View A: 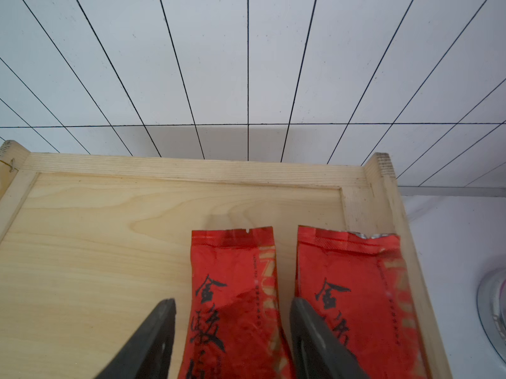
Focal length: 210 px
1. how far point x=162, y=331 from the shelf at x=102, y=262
97 mm
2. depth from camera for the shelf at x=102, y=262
141 mm
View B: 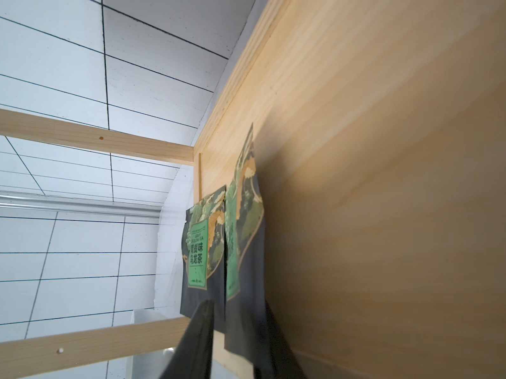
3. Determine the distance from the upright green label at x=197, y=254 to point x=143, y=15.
238 mm
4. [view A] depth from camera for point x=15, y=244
137 mm
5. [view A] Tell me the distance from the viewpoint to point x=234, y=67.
268 mm
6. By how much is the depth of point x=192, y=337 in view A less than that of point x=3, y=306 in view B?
343 mm
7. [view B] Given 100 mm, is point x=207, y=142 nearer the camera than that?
no
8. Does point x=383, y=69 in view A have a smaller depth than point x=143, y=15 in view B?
no
